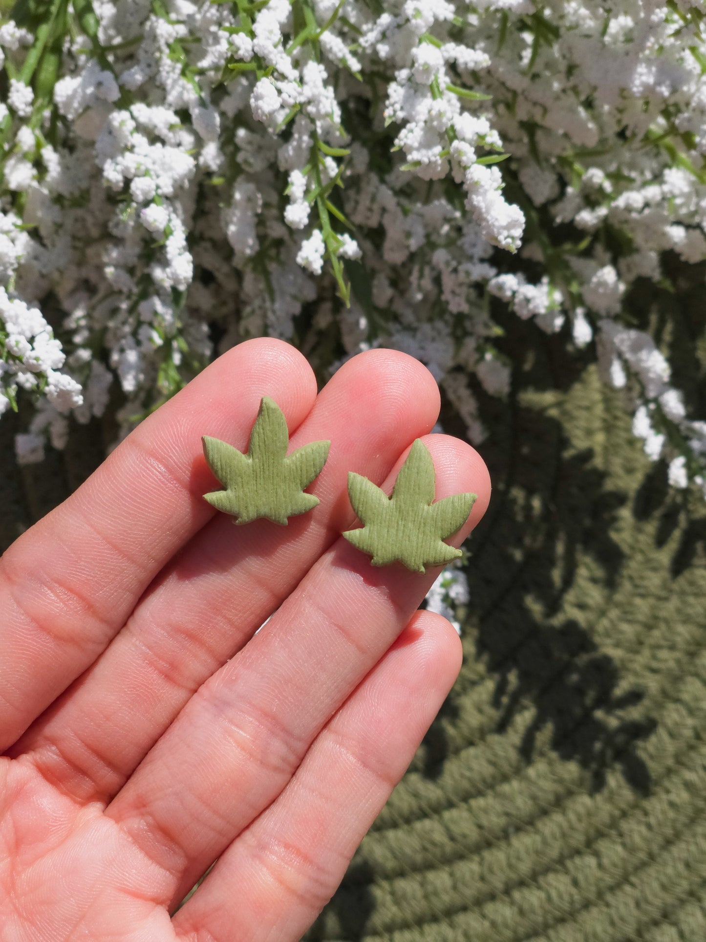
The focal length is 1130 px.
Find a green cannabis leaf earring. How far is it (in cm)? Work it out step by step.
Position in the image: (408, 516)
Opposite edges: (344, 533), (470, 512)
Apparent span = sqrt((470 - 344)^2 + (533 - 512)^2) = 128 px
True span ≈ 1.8 cm
Depth = focal length * true span / apparent span = 1130 * 1.8 / 128 = 15.9 cm
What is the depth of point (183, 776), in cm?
16.4
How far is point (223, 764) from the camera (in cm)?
16.4
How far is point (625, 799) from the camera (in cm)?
20.2
